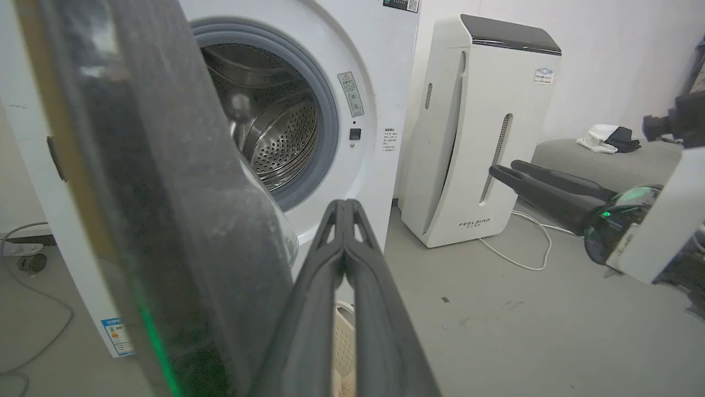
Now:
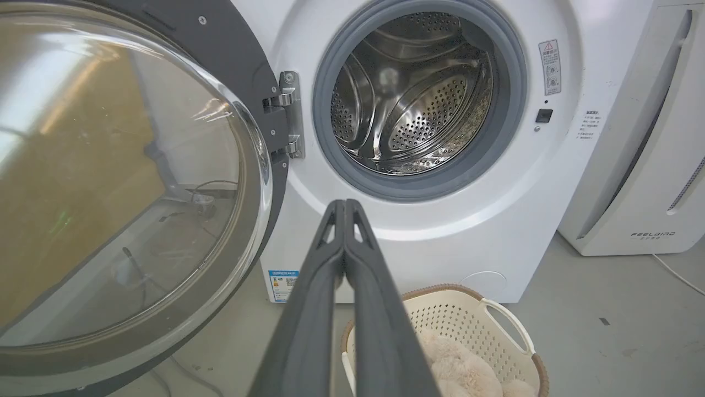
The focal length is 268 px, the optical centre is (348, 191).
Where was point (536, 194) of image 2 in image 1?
[363, 200]
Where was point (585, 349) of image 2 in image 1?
[430, 326]
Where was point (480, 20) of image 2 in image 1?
[283, 53]
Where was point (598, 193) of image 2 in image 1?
[430, 195]
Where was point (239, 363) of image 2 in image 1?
out of view
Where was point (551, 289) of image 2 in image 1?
[405, 281]
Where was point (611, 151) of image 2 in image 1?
[432, 161]
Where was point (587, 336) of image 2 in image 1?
[432, 314]
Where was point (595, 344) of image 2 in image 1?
[438, 320]
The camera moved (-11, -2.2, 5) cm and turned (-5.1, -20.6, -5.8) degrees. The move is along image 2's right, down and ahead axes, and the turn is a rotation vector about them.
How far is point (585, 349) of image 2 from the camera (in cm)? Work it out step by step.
Match in image 1: (430, 326)
Lens distortion: too large to triangulate
Estimated depth ≈ 56.3 cm
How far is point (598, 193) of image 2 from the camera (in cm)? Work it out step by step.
Match in image 1: (430, 195)
Lens distortion: too large to triangulate
Estimated depth ≈ 72.5 cm
